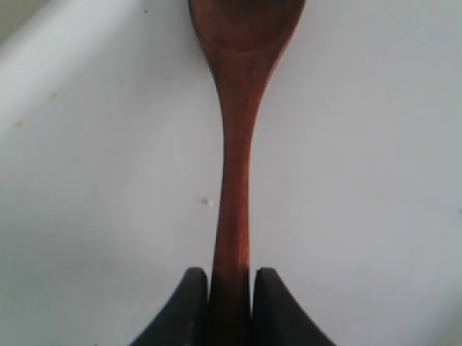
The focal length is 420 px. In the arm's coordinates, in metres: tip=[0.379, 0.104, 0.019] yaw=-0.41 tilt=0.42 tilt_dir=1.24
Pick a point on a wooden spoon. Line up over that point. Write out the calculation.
Wooden spoon: at (245, 34)
Going straight down, the gripper lands at: (231, 299)
Gap right in the image ≈ 0.004 m
Gap up in the image ≈ 0.082 m
Image right, in the arm's axes = (cos(yaw), sin(yaw)) = (cos(-0.41), sin(-0.41)) = (0.917, -0.399)
Image up, in the arm's axes = (-sin(yaw), cos(yaw)) = (0.399, 0.917)
Move = gap right × image right + gap up × image up = 0.004 × (0.917, -0.399) + 0.082 × (0.399, 0.917) = (0.036, 0.074) m
New position = tip + move = (0.379, 0.104) + (0.036, 0.074) = (0.415, 0.178) m
Length of the move = √(0.036² + 0.074²) = 0.082 m
Lined up before the move (within 0.02 m)? 0.082 ≥ 0.02, so no
